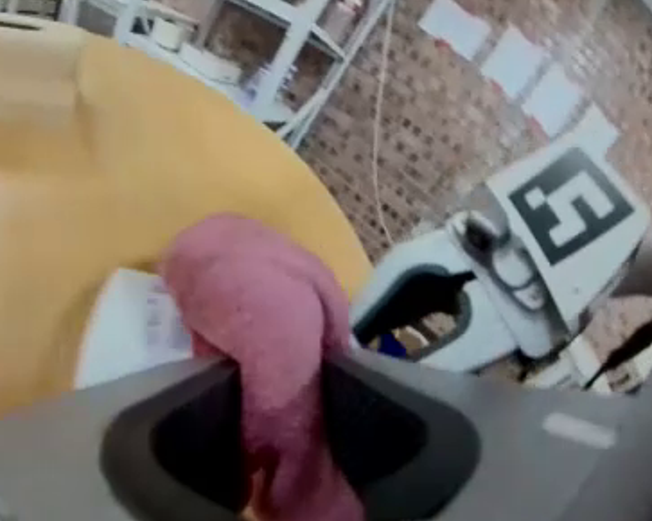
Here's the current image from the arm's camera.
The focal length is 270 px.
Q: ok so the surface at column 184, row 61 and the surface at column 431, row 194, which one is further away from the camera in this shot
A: the surface at column 431, row 194
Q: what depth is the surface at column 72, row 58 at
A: 5.5 inches
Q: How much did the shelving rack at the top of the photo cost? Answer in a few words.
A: Can't tell from the photo.
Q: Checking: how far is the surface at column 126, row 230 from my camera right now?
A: 7.0 inches
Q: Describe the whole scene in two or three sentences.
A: A gripper in the foreground holds a bunched-up pink cloth beside a large yellow surface. To the right is a pale piece of equipment, perhaps another gripper, with a black-and-white square marker on it. Behind them are a patterned brownish floor, a light-coloured rack with items on it, and a row of white sheets.
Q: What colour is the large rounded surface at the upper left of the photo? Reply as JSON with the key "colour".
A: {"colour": "yellow"}
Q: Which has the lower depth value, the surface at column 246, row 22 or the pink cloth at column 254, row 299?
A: the pink cloth at column 254, row 299
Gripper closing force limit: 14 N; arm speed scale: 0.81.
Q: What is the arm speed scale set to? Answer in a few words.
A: 0.81
